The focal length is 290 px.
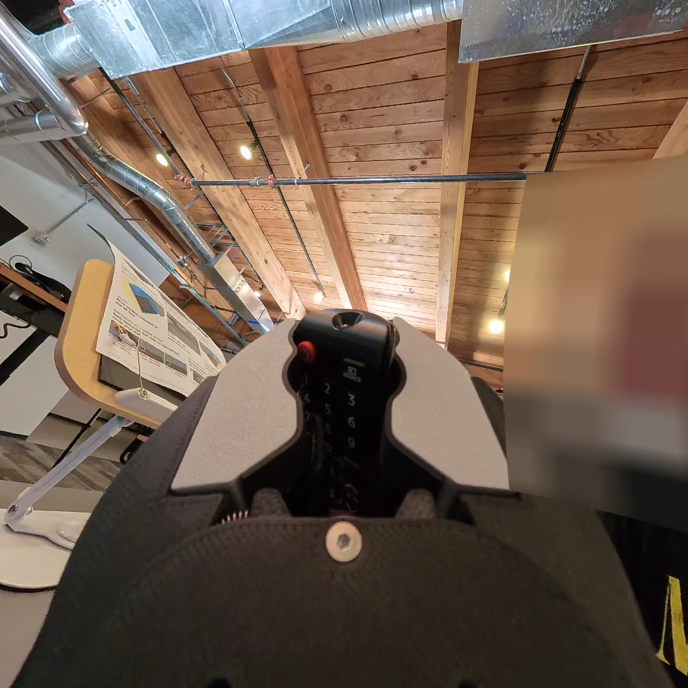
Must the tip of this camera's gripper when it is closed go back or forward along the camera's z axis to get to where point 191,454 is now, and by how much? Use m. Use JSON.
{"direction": "back", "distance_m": 0.075}

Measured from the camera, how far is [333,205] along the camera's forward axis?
296.6cm

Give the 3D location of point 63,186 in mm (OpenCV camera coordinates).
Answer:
(-3327, -1876, 3430)

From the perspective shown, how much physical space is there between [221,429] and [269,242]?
14.098 feet

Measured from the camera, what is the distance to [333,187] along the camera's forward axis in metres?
2.904

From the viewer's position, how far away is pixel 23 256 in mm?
2947

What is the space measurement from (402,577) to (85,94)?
185.64 inches

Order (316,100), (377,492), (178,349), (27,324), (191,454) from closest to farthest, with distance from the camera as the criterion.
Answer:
(191,454) → (377,492) → (178,349) → (27,324) → (316,100)

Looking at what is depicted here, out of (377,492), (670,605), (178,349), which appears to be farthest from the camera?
(178,349)

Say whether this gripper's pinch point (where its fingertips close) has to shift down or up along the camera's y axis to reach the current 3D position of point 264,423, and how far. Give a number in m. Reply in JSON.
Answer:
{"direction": "down", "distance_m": 0.031}

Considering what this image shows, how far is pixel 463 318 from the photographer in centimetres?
380.4

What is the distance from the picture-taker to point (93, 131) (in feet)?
10.017

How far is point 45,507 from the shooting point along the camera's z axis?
1.328ft

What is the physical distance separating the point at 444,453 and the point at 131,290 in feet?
1.689

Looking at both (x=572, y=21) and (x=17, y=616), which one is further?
(x=572, y=21)

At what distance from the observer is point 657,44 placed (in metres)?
1.495

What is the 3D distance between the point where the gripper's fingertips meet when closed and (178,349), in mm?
427

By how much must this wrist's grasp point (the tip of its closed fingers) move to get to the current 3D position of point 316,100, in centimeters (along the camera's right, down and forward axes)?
(-22.3, -194.0, 216.6)

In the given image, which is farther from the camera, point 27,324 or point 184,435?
point 27,324

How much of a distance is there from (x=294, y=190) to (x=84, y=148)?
1925 millimetres

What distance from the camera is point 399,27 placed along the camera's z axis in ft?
4.005

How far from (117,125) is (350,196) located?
277.2 centimetres

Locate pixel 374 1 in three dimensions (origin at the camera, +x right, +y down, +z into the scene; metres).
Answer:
(0.123, -1.362, 1.150)

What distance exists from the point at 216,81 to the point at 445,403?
3.483m

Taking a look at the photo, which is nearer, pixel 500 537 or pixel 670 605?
pixel 500 537

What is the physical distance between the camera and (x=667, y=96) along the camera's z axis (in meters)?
1.617

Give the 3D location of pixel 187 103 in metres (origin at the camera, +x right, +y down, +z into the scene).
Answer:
(-1.446, -2.224, 2.668)
